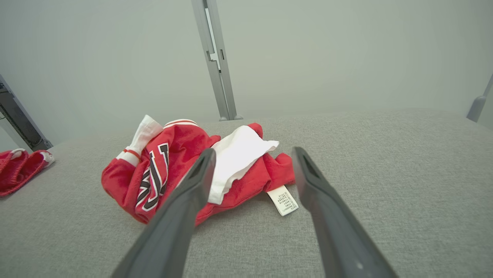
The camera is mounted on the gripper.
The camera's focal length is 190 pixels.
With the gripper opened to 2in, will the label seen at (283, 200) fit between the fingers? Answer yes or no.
Yes
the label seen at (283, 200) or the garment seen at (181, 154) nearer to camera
label
